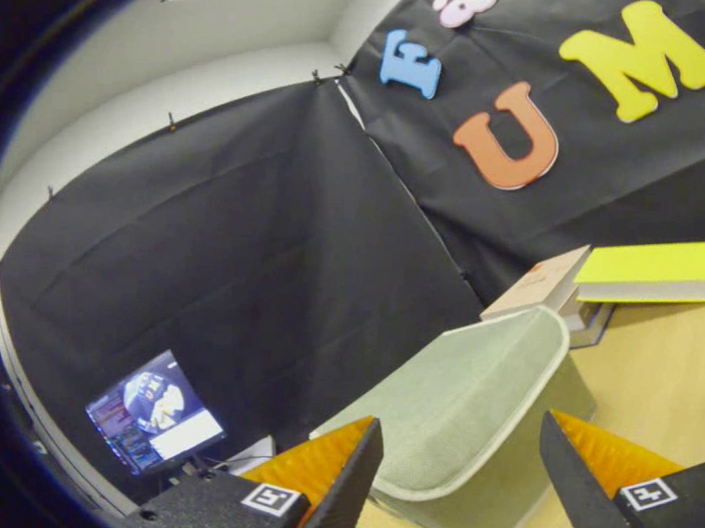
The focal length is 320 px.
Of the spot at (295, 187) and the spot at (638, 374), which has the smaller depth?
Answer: the spot at (638, 374)
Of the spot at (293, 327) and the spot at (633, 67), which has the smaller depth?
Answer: the spot at (633, 67)
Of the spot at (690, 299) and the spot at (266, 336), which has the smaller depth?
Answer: the spot at (690, 299)
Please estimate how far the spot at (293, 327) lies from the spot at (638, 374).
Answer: 898 mm
